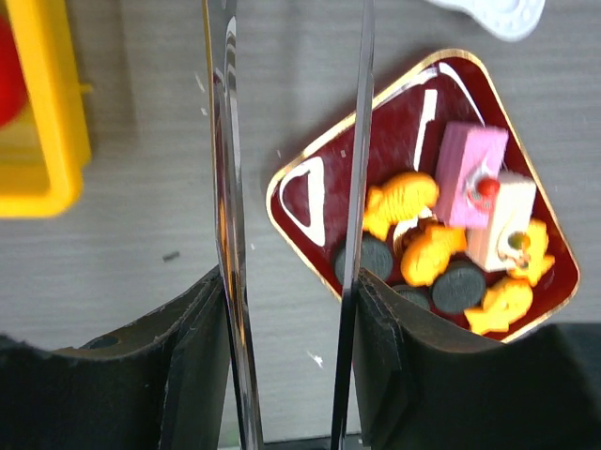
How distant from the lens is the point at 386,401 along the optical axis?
0.287 ft

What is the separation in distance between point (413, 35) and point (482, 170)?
0.097m

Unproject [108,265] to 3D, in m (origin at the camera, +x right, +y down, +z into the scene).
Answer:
(-0.144, 0.029, 0.274)

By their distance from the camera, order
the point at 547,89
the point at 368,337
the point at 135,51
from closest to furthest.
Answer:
the point at 368,337 → the point at 135,51 → the point at 547,89

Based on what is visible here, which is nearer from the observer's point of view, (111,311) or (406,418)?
(406,418)

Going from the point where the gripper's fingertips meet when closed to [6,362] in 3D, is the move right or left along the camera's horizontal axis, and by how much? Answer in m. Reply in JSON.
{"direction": "left", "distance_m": 0.024}

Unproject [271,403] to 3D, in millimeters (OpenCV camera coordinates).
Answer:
(-28, 166, 345)

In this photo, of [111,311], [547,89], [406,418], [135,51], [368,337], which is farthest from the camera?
[111,311]

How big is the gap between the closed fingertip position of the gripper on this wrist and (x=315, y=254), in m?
0.129

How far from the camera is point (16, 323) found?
285mm

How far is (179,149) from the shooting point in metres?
0.247

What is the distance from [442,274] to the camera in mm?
289

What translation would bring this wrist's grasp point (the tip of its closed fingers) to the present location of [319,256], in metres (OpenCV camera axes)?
(0.017, 0.004, 0.131)

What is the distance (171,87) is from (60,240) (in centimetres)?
13.7

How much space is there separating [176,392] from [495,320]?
308mm

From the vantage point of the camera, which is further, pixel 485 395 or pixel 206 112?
pixel 206 112

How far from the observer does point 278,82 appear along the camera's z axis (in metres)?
0.237

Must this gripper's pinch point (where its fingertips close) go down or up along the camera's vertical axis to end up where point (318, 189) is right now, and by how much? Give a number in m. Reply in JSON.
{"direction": "up", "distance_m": 0.045}

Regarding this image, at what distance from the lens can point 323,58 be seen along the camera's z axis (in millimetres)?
234

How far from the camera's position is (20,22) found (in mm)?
157

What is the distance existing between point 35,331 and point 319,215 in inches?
9.57

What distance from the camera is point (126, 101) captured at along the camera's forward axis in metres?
0.232

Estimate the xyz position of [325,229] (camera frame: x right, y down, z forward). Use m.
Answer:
(0.018, 0.002, 0.277)

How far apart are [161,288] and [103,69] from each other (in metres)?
0.158

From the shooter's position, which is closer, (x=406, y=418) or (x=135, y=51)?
(x=406, y=418)

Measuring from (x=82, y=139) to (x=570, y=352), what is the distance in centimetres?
25.4

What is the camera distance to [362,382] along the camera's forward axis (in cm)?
11.7
